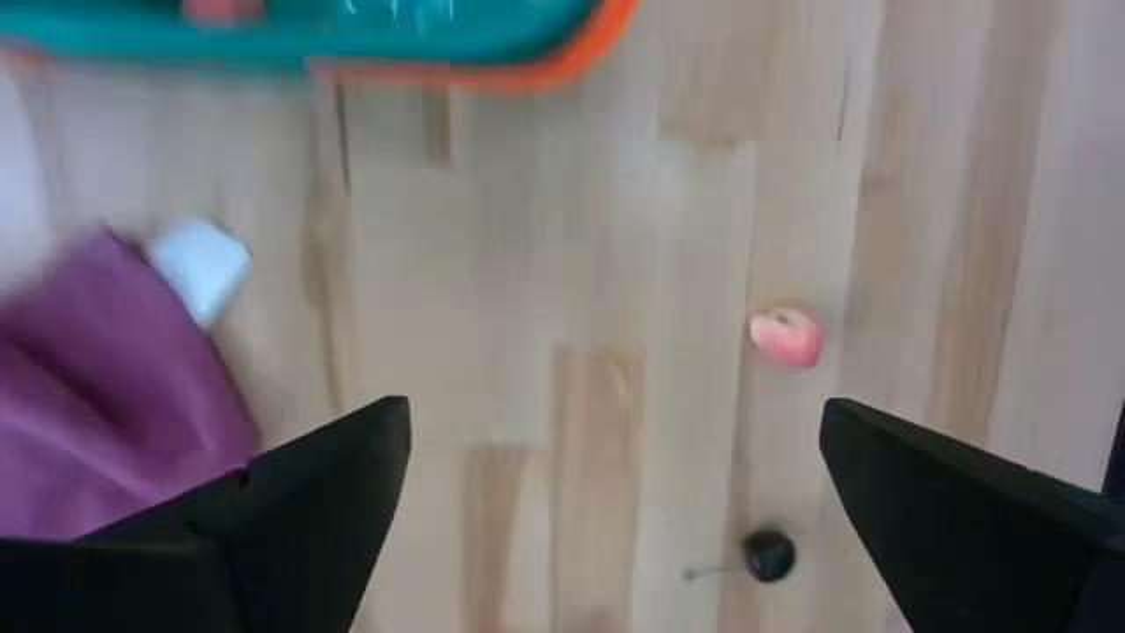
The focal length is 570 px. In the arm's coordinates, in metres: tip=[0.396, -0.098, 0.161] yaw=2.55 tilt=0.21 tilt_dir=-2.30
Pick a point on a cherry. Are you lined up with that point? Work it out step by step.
Cherry: pixel (765, 554)
Spot straight below the gripper: (581, 317)
Error right in the image ≈ 0.090 m
Error up in the image ≈ -0.116 m
Image right, in the arm's axes = (cos(yaw), sin(yaw)) = (cos(2.55), sin(2.55)) = (-0.830, 0.558)
Image up, in the arm's axes = (-sin(yaw), cos(yaw)) = (-0.558, -0.830)
Move = error right × image right + error up × image up = 0.090 × (-0.830, 0.558) + (-0.116) × (-0.558, -0.830) = (-0.010, 0.147) m
Goal = tip + move = (0.396, -0.098) + (-0.010, 0.147) = (0.386, 0.049) m
Length of the move = √((-0.010)² + 0.147²) = 0.147 m
Lined up (within 0.02 m)? 0.147 ≥ 0.02, so no
